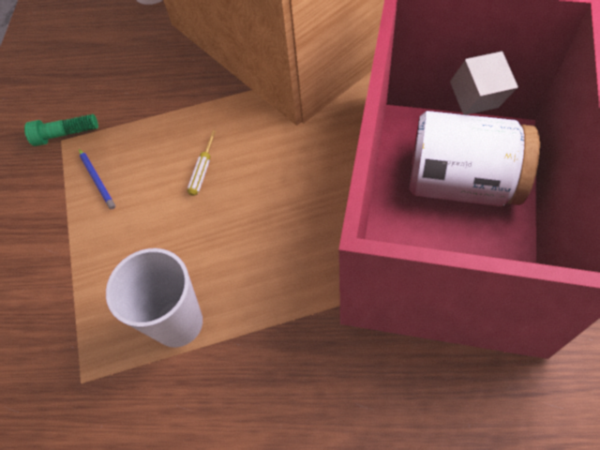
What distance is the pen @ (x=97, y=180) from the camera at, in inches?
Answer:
25.2 inches
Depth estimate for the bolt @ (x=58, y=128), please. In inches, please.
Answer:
26.2 inches
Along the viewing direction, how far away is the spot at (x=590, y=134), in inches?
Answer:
17.8 inches
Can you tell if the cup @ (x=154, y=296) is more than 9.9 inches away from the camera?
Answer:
yes
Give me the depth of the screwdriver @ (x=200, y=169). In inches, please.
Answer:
24.8 inches
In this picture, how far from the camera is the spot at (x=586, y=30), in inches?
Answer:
19.7 inches
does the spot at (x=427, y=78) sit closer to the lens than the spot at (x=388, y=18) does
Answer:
no
